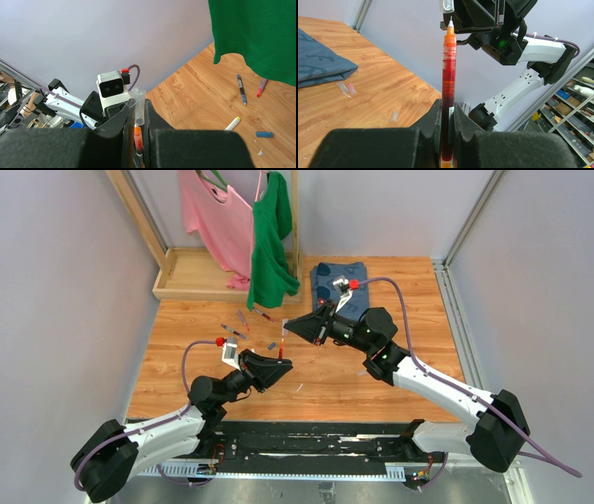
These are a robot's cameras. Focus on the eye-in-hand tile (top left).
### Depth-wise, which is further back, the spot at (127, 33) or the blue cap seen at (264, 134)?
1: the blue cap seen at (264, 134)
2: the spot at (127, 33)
2

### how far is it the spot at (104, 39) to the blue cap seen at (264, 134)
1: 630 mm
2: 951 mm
1

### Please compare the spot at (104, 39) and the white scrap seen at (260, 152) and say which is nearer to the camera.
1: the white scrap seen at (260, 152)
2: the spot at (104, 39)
1

